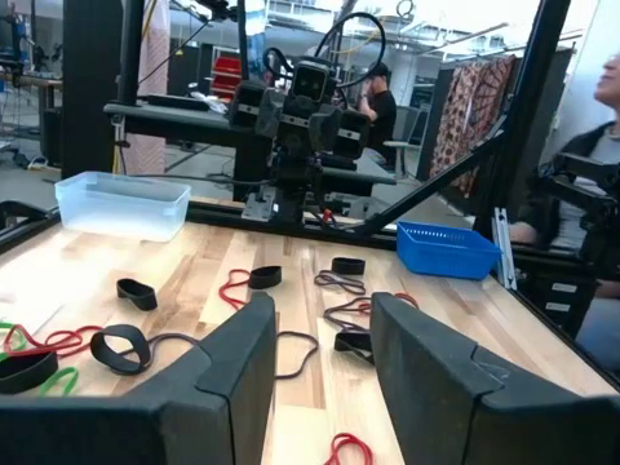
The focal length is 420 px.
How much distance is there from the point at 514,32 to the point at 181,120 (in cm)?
363.1

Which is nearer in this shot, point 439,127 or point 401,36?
point 401,36

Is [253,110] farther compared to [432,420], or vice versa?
[253,110]

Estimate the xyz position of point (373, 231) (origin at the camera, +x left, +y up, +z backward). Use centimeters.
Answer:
(-11.4, 0.1, -76.9)

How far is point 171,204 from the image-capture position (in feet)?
2.018

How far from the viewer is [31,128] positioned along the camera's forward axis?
4357mm

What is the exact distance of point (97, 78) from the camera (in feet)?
5.858

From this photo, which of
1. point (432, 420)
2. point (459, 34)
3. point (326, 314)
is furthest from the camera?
point (459, 34)

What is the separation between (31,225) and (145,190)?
19.8 centimetres

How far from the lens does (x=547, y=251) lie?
821 millimetres

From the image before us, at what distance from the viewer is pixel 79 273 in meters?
0.494

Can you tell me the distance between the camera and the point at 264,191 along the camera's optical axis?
86.1 cm

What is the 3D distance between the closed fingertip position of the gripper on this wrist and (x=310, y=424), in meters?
0.257

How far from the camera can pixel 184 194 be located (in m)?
0.662

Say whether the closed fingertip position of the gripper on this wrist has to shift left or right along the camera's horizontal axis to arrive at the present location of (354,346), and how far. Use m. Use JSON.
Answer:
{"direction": "right", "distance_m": 0.041}

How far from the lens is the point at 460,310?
0.577 metres

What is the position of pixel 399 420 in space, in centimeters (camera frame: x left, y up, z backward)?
(-1.8, -3.9, -8.7)

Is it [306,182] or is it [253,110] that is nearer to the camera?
[253,110]

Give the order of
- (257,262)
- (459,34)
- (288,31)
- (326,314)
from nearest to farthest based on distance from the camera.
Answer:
(326,314) → (257,262) → (288,31) → (459,34)

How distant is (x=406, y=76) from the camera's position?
13.330ft

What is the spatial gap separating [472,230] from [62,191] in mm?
680

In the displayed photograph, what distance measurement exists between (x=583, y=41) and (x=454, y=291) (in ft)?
10.703

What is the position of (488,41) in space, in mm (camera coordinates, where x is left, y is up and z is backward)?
(-1571, 1680, -3774)

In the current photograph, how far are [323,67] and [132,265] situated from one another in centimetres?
36.9

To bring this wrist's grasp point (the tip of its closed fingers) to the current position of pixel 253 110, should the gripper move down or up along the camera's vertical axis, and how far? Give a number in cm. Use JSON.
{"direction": "up", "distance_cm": 18.8}

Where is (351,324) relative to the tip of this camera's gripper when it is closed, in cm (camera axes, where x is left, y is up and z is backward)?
(-4.4, -8.8, -38.2)

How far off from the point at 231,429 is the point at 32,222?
64.8 cm
